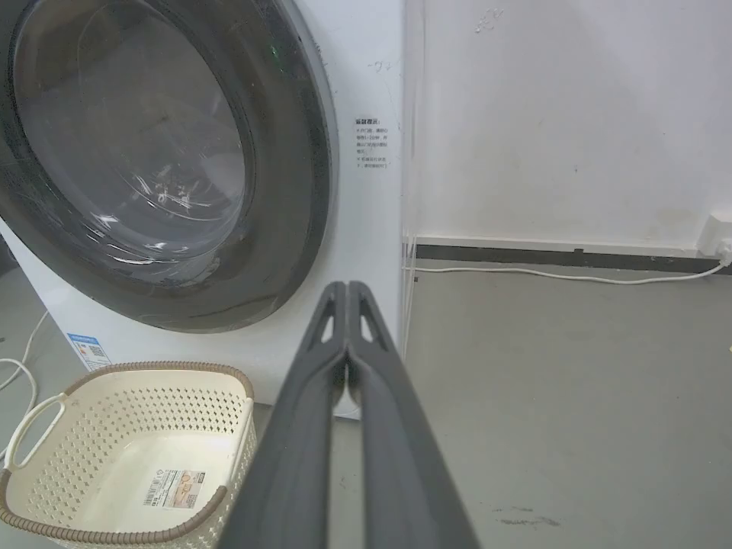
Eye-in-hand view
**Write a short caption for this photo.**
Gripper facing a front-loading washing machine

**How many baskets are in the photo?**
One

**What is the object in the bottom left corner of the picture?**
A cream plastic basket

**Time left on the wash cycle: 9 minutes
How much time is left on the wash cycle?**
There are 9 minutes left on the wash cycle.

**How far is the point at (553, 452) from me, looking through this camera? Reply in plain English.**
Along the camera's viewing axis, the point at (553, 452) is 0.586 m out.

